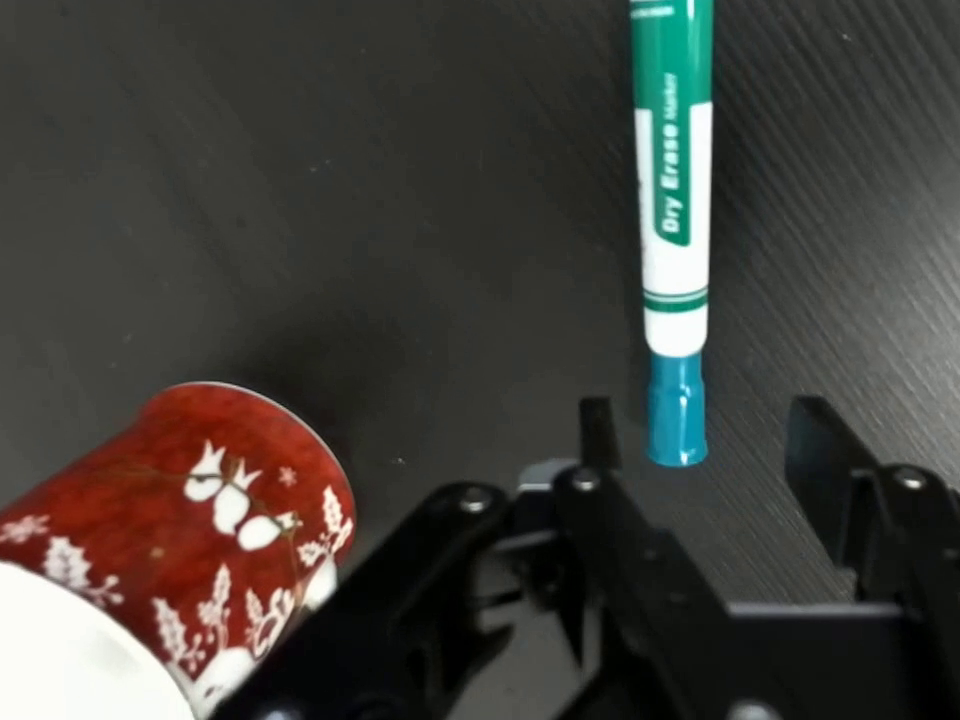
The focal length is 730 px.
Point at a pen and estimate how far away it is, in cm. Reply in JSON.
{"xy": [677, 423], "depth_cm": 20.7}
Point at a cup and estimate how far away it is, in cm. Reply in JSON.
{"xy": [188, 528], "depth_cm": 19.4}
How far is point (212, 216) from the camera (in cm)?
22.1
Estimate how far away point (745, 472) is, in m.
0.228
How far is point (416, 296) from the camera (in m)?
0.220
